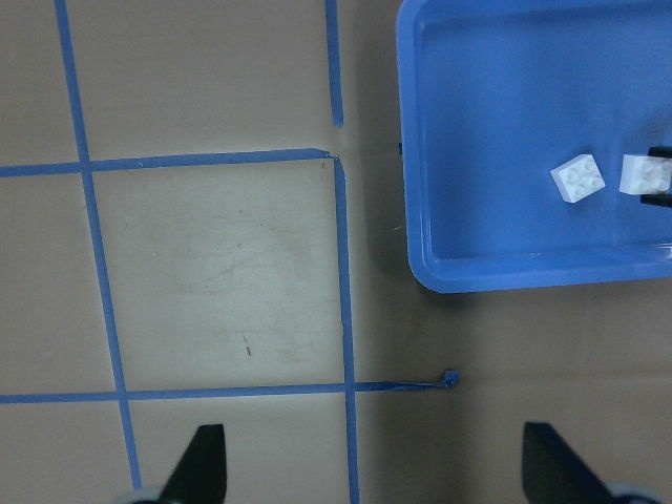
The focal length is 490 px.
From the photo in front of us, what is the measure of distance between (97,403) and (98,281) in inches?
5.33

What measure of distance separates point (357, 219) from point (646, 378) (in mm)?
337

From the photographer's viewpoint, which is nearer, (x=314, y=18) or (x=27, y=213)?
(x=314, y=18)

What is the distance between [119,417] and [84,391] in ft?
0.149

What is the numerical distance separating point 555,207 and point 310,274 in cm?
24.1

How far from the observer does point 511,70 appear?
431 mm

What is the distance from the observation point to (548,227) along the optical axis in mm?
461

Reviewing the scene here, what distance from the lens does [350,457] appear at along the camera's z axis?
522 millimetres

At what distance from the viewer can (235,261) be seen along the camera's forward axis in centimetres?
47.7

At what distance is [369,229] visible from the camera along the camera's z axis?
1.532 ft

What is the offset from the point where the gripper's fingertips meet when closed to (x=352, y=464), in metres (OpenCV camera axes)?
(0.002, 0.169, 0.364)

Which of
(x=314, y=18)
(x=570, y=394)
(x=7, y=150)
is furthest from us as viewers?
(x=570, y=394)

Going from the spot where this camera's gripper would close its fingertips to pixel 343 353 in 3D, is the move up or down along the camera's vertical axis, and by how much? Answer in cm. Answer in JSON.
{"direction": "down", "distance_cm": 4.4}

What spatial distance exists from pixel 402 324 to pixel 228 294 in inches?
6.96

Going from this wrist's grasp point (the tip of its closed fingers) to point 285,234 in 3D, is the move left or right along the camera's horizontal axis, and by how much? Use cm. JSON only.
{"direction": "left", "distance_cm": 6.4}

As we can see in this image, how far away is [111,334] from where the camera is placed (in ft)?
1.631

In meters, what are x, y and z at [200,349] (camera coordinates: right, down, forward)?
(-0.142, 0.097, 0.499)

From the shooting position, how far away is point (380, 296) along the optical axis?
18.98 inches

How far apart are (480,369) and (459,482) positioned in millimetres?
134

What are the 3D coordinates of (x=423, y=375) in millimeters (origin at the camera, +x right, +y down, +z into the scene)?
(87, 124, 500)

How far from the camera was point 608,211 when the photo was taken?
1.497 ft

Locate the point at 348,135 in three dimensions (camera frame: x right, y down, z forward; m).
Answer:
(0.009, -0.109, 0.448)

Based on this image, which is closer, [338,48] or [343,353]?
[338,48]

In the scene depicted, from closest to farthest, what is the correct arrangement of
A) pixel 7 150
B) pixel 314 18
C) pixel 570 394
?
pixel 314 18 < pixel 7 150 < pixel 570 394

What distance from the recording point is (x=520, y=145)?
445 millimetres

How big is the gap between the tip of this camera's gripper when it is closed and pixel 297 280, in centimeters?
32.6

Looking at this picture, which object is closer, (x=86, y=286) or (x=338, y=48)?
(x=338, y=48)
